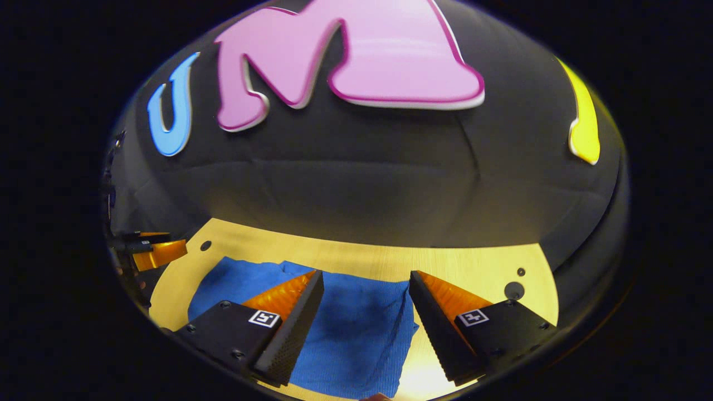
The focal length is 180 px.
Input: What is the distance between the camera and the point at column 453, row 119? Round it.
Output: The point at column 453, row 119 sits about 14 cm away.
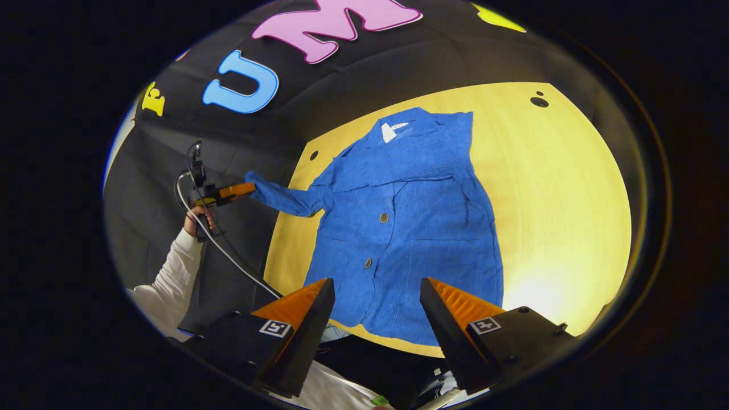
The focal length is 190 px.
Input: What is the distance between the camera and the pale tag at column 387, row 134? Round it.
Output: The pale tag at column 387, row 134 sits about 50 cm away.
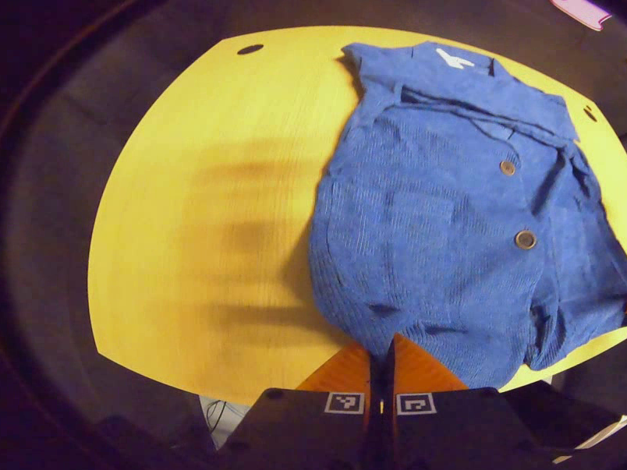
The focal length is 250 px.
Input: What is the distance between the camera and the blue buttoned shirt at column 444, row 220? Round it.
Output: The blue buttoned shirt at column 444, row 220 sits about 22 cm away.
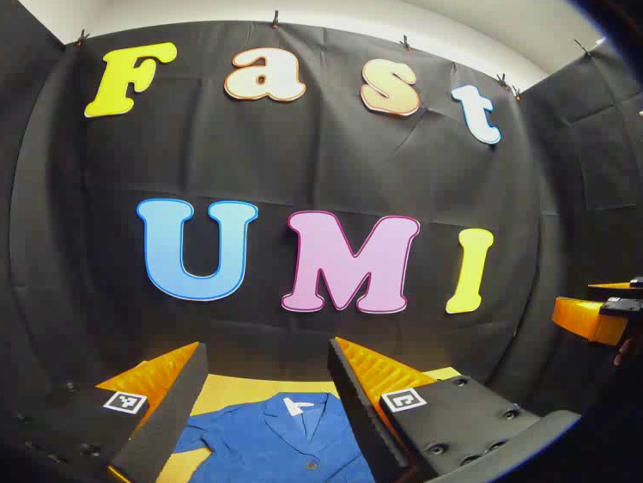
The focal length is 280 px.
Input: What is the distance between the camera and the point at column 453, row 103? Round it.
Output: The point at column 453, row 103 sits about 75 cm away.
